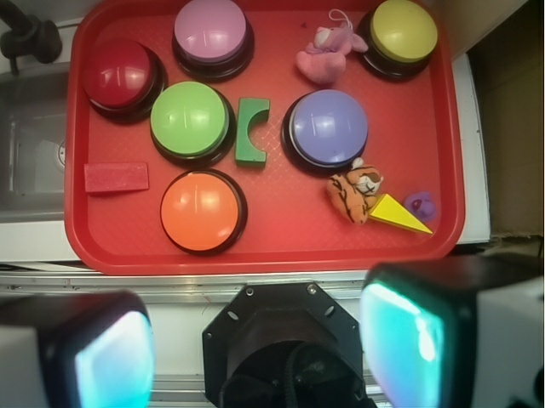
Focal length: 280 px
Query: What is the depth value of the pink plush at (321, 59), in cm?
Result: 27.3
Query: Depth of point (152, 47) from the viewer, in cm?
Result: 30.6
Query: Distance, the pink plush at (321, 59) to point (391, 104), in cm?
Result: 9.3
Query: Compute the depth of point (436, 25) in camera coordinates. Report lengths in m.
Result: 0.282
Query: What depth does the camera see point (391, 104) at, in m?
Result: 0.299
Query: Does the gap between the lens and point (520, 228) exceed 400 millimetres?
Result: No.
